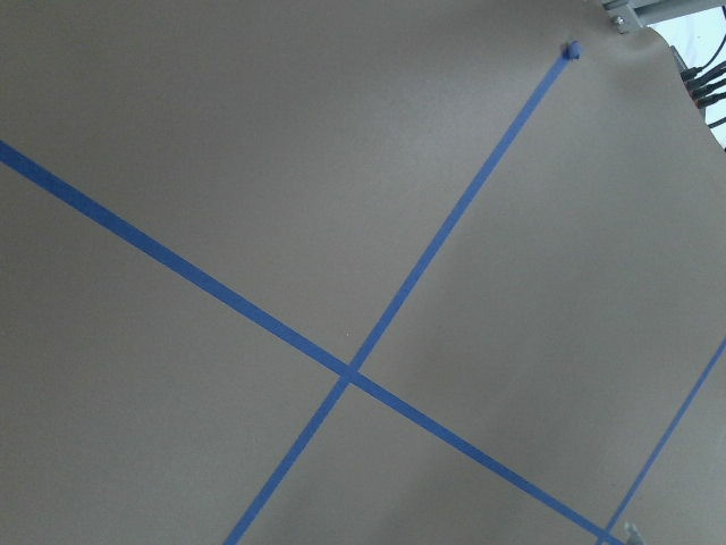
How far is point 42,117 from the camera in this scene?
11.84 inches

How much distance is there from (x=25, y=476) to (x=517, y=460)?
0.407m

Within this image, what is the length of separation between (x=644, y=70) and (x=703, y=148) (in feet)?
0.388

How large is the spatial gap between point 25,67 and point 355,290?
0.815 ft

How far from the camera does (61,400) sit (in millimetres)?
332

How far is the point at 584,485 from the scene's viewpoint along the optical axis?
1.828 feet

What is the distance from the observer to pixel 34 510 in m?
0.337

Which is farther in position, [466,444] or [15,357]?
[466,444]

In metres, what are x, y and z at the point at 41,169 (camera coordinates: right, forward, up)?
(-0.187, 0.305, 0.061)

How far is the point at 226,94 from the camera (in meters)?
0.339

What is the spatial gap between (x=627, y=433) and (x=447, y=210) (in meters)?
0.345

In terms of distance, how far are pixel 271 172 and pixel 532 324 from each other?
27.5 cm

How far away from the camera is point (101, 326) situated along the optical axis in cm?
33.4

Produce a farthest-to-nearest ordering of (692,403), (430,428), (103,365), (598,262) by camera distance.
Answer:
(692,403) → (598,262) → (430,428) → (103,365)

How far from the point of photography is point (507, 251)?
456 mm

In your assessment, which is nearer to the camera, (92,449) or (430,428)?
(92,449)

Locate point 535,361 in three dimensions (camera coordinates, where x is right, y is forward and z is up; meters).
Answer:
(0.162, 0.495, -0.081)

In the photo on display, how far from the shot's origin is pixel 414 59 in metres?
0.387

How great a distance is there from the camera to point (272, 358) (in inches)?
15.19

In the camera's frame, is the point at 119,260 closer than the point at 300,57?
Yes

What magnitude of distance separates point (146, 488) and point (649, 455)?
20.78 inches

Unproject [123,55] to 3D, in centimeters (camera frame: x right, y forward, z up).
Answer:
(-14.2, 31.1, 13.0)

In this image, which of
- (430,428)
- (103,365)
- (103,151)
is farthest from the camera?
(430,428)
